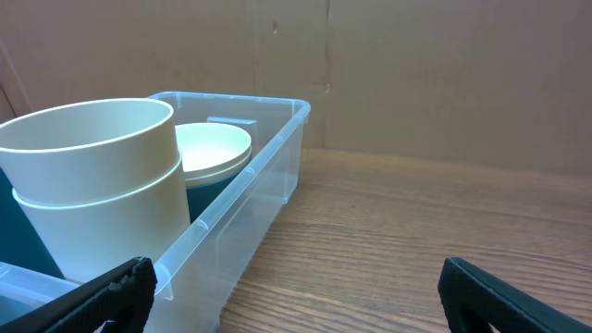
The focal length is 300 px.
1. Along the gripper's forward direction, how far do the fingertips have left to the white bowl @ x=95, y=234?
Roughly 2.1 inches
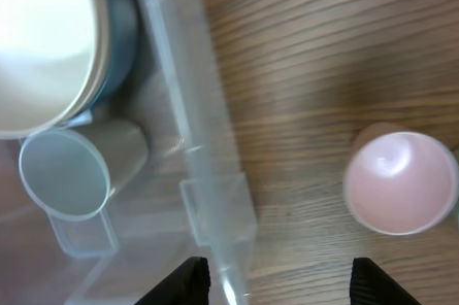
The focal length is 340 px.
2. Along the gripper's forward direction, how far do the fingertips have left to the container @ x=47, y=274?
Roughly 9.7 inches
